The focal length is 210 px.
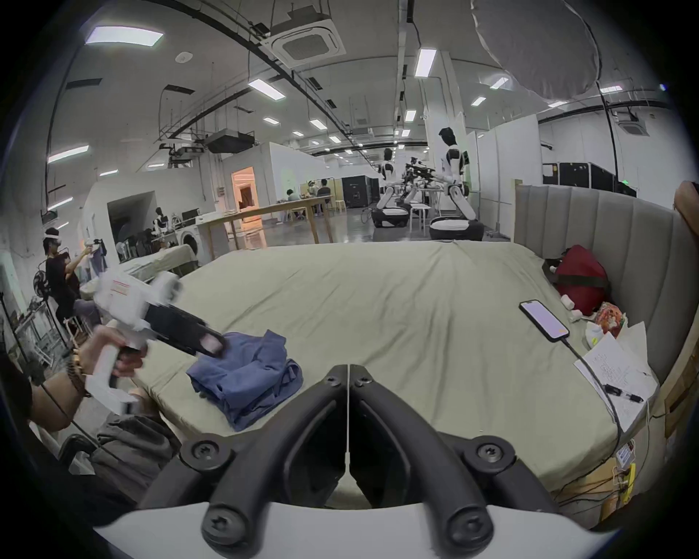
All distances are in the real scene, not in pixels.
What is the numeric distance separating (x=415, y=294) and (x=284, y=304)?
388 mm

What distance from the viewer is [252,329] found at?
48.5 cm

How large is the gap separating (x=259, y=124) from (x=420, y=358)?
31.454 feet

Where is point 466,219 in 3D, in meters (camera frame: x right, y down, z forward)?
(1.515, -0.786, 2.338)

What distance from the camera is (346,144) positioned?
7467 millimetres

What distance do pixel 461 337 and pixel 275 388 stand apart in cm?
37.3

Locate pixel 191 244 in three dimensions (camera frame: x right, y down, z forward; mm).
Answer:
(-2291, -513, 2402)

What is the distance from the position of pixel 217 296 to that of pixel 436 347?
76.7 cm

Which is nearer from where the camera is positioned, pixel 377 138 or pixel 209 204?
pixel 209 204

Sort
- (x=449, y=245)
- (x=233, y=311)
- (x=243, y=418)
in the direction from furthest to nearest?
1. (x=449, y=245)
2. (x=233, y=311)
3. (x=243, y=418)

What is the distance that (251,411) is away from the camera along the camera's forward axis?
0.832 ft

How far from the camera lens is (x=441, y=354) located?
0.35 meters

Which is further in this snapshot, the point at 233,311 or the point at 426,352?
the point at 233,311

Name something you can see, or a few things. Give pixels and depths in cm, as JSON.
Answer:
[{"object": "bunched blue shirt", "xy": [245, 375], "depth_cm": 26.6}]

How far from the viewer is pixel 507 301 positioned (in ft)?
1.53

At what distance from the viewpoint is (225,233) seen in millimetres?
2764

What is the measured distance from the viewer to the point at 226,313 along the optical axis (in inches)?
22.33

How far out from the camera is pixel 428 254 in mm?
902
